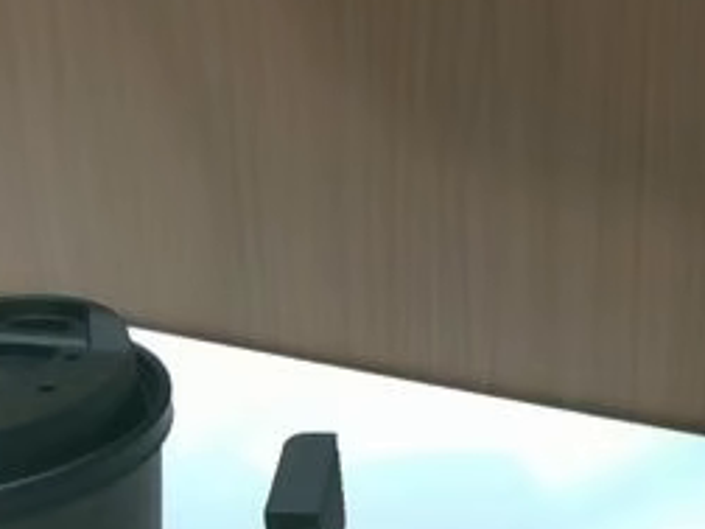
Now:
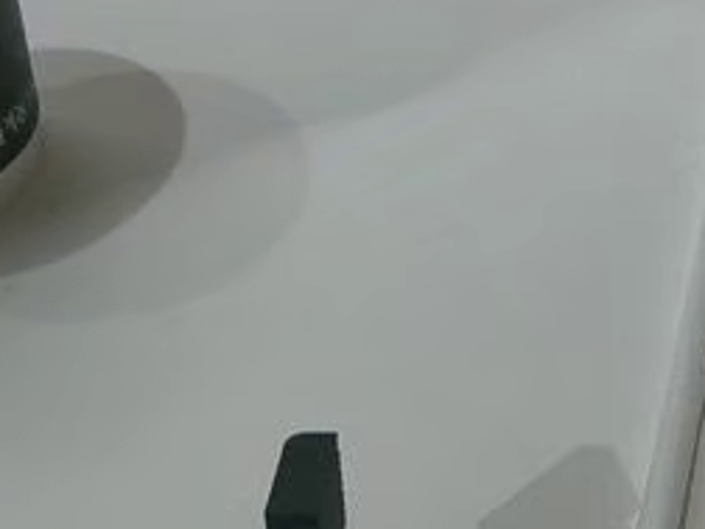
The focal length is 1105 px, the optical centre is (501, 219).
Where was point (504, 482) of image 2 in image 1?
out of view
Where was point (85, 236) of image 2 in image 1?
out of view
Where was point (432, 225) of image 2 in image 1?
out of view
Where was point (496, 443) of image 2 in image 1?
out of view
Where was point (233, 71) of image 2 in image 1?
out of view
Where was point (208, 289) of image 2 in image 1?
out of view
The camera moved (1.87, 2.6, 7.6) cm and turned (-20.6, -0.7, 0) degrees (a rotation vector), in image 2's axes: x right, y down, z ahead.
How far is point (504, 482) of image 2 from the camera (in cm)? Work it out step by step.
Match in image 1: out of view, so can't triangulate
Depth ≈ 21.6 cm
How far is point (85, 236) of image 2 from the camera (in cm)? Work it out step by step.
Match in image 1: out of view, so can't triangulate
Depth ≈ 26.5 cm
